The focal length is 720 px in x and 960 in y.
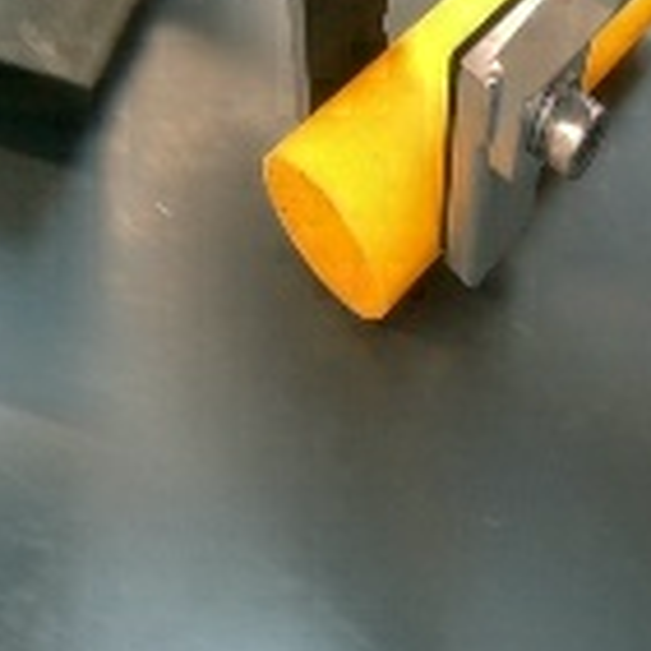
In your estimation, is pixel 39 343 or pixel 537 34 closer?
pixel 537 34

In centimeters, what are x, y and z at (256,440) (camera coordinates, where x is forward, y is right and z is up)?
(13.7, -1.3, -1.6)

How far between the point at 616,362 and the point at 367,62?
71 millimetres

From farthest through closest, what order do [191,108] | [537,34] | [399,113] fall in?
[191,108] > [399,113] > [537,34]

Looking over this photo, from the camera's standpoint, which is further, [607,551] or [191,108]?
[191,108]

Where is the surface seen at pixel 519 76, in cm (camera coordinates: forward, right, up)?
(11.0, 3.0, 2.9)

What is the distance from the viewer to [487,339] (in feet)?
0.469

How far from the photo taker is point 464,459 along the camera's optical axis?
0.133 m

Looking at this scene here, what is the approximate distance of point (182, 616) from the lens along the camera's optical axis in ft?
0.410

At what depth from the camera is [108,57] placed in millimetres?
173

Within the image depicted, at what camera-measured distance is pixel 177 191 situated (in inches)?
6.38

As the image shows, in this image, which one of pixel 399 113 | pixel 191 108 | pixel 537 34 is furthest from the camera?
pixel 191 108

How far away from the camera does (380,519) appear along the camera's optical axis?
130mm

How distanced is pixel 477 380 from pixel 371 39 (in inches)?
2.37

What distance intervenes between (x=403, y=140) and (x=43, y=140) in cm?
8.6

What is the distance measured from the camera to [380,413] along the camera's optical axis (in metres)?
0.138

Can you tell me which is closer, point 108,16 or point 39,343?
point 39,343

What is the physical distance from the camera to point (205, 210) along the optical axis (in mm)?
159

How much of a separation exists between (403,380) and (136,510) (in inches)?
2.07

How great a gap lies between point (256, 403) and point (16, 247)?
0.061 m

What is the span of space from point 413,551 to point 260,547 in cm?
2.7

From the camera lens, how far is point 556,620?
4.74 inches

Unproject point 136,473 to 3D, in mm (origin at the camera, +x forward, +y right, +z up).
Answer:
(136, -35, -20)
